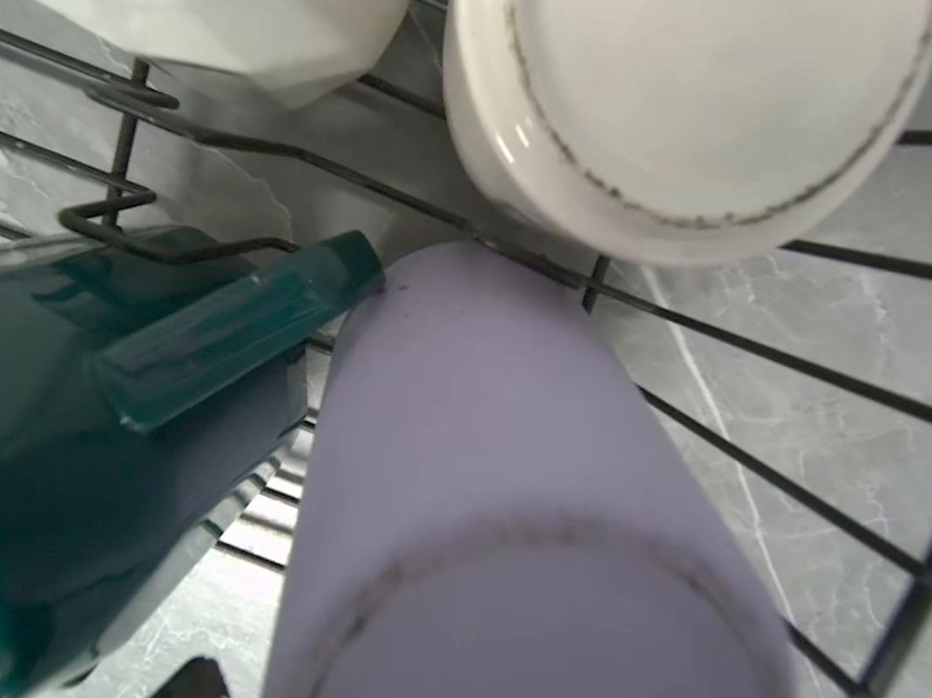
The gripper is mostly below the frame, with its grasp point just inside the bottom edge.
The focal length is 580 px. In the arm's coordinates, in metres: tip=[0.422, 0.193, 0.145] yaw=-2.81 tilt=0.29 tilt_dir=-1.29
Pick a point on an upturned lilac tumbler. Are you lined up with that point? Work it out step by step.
Upturned lilac tumbler: at (523, 572)
Where the gripper would land: (451, 441)
Offset right in the image ~ 0.006 m
Offset up in the image ~ 0.036 m, after correcting for the viewing angle (in raw pixels, the point is below the landing spot)
Image right, in the arm's axes = (cos(yaw), sin(yaw)) = (cos(-2.81), sin(-2.81)) = (-0.946, -0.326)
Image up, in the arm's axes = (-sin(yaw), cos(yaw)) = (0.326, -0.946)
Move = offset right * image right + offset up * image up = 0.006 * (-0.946, -0.326) + 0.036 * (0.326, -0.946) = (0.006, -0.036) m
New position = tip + move = (0.422, 0.193) + (0.006, -0.036) = (0.428, 0.157) m
Length of the move = sqrt(0.006**2 + (-0.036)**2) = 0.036 m
Lined up (within 0.02 m)? 0.036 >= 0.02, so no
